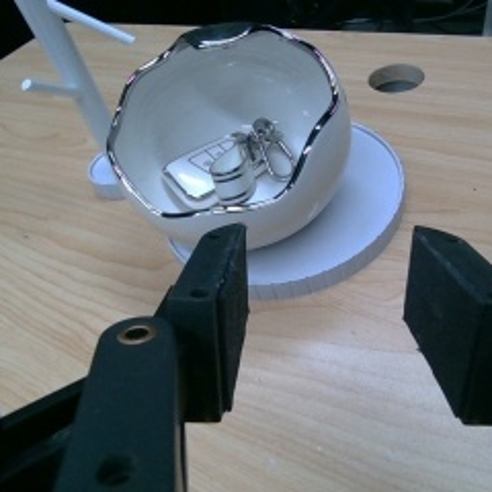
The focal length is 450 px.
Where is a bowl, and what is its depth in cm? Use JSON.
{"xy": [240, 119], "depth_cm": 31.2}
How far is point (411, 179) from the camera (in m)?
0.312
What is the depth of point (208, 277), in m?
0.082
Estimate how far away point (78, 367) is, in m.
0.258
